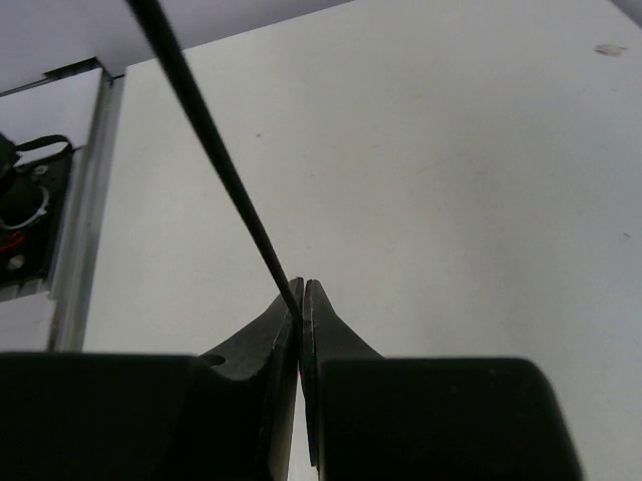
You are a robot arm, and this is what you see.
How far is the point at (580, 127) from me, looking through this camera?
419 mm
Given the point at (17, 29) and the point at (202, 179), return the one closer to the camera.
the point at (202, 179)
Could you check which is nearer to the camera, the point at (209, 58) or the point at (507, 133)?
the point at (507, 133)
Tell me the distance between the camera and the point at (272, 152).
484 mm
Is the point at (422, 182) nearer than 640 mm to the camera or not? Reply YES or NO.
YES
